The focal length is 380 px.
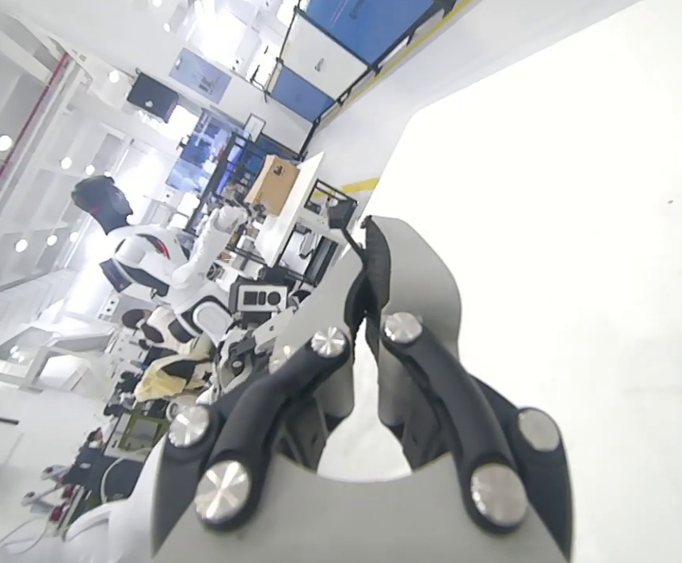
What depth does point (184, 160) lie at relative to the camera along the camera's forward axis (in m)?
4.463

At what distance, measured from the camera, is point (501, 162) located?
1.311 ft

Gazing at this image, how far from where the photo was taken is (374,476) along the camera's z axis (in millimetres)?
393

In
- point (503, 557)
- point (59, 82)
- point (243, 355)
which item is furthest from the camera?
point (59, 82)

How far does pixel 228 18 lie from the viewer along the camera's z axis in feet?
15.867

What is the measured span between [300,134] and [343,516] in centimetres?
514.2

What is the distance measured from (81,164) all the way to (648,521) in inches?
235.02

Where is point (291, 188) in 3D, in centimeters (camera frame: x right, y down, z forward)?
(-22.9, -49.4, 184.9)

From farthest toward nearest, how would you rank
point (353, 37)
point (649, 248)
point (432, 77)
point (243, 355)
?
point (353, 37) → point (432, 77) → point (243, 355) → point (649, 248)

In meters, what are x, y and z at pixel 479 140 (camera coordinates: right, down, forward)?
(0.195, -0.194, 0.457)

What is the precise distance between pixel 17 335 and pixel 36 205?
161.8 centimetres

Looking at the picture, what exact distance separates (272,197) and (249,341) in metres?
1.587

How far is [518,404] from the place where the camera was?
0.905 ft

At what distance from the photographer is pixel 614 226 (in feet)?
0.834

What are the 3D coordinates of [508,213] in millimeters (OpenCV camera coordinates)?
(183, -74, 361)

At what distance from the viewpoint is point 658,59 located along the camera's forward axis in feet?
0.856

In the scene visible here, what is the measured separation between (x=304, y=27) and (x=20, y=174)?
12.017 ft

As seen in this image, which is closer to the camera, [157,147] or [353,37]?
[353,37]

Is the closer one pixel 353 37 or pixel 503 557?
pixel 503 557

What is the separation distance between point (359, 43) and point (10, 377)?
5.334m

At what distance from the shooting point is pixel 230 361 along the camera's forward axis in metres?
0.349

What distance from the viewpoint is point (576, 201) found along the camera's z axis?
29.0 centimetres

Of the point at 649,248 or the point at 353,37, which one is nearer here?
the point at 649,248
